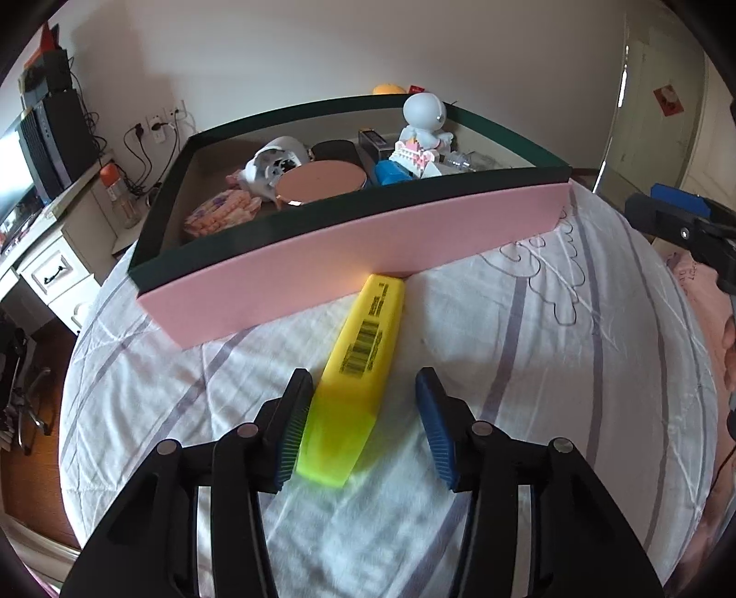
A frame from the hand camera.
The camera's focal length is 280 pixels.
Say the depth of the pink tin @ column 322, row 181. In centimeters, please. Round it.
13 centimeters or so.

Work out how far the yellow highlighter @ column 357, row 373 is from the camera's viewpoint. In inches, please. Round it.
It's 4 inches away.

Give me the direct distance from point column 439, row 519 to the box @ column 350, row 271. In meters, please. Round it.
approx 0.12 meters

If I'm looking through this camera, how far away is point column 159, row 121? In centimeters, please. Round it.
74 centimeters, roughly.

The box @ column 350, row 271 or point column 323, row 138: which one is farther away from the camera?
Point column 323, row 138 sits farther back.

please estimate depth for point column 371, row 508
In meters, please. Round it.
Close to 0.09 meters.

